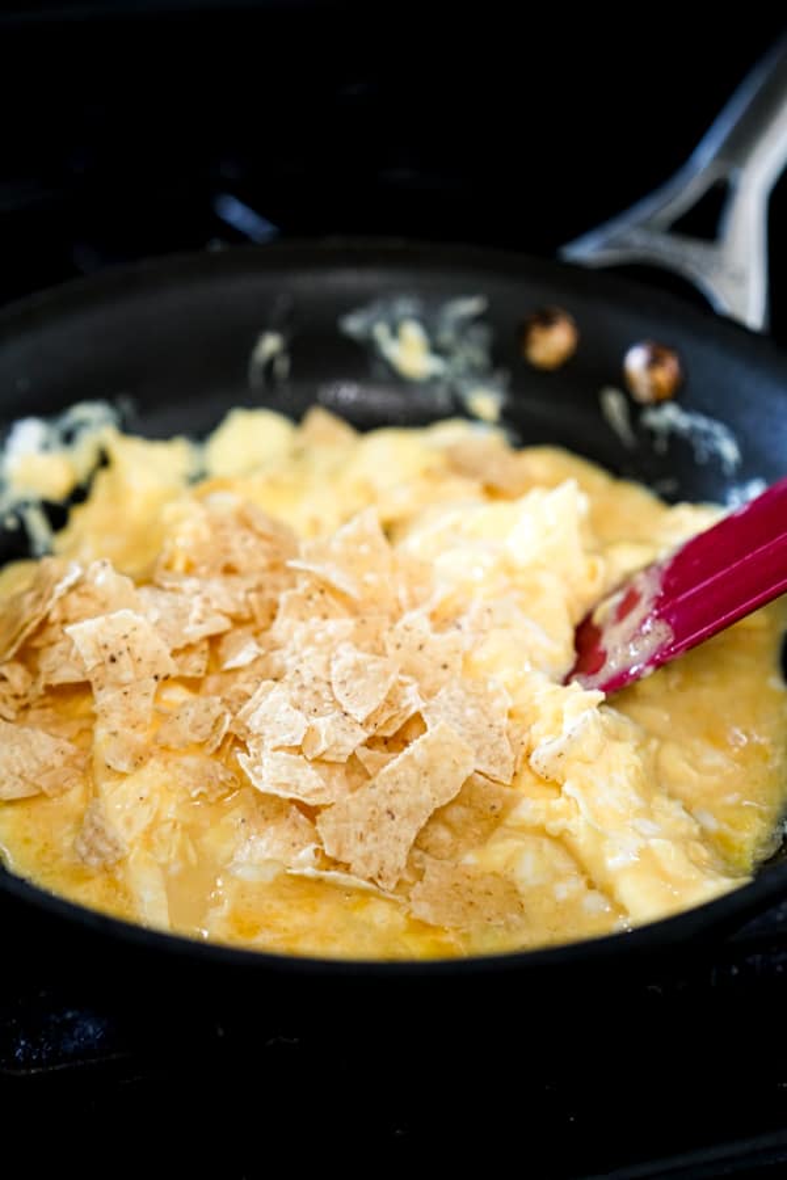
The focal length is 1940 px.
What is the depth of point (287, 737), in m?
0.525
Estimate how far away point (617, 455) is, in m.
0.678
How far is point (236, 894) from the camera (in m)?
0.510
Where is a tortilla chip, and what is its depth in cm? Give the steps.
Position in the image: (396, 806)
Edge pixels: (343, 862), (461, 738)
Span in pixels = √((461 - 343)² + (862 - 738)²) = 171 px
Real span ≈ 4.5 cm
Distance from the camera = focal length · real span / span in pixels = 1940 · 4.5 / 171 = 51.1 cm
